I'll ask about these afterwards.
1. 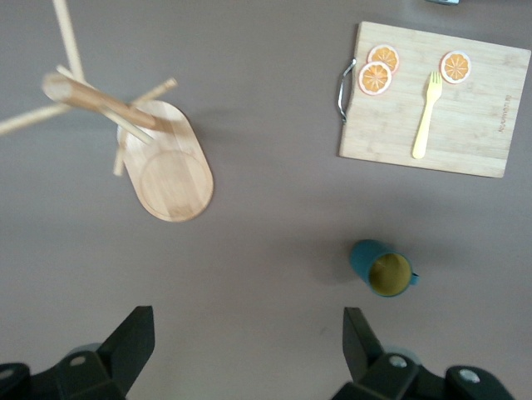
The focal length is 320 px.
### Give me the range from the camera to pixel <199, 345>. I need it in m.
0.642

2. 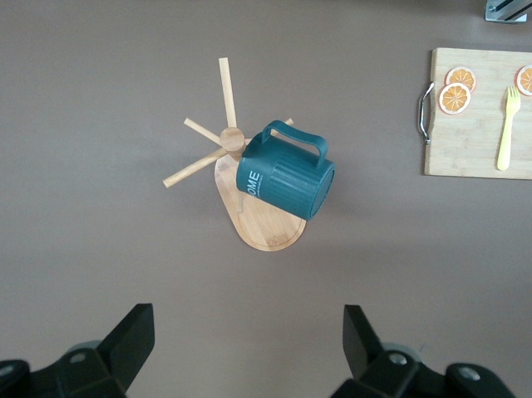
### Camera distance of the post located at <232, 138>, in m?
0.319

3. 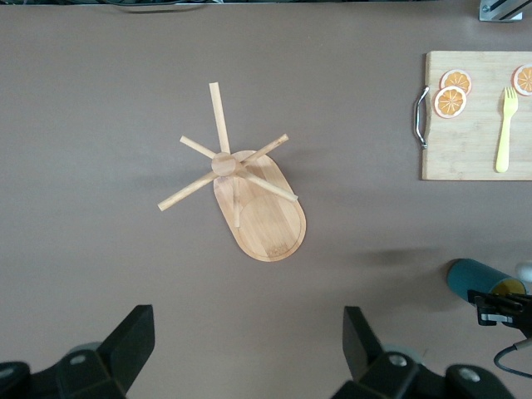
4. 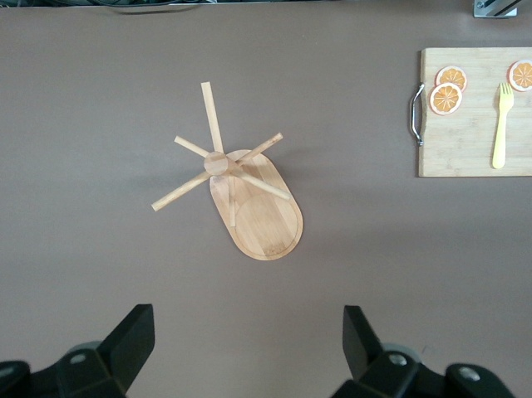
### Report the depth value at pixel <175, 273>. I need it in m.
0.625

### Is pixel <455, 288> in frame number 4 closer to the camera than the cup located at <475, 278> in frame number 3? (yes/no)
no

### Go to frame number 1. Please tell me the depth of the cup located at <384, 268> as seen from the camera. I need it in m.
0.614

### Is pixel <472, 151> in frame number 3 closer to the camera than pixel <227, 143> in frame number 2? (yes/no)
no

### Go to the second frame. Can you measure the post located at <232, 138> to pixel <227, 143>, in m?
0.006

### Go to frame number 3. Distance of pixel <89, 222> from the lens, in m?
0.612

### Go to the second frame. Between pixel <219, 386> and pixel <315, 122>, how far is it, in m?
0.549

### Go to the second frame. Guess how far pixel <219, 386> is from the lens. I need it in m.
0.636

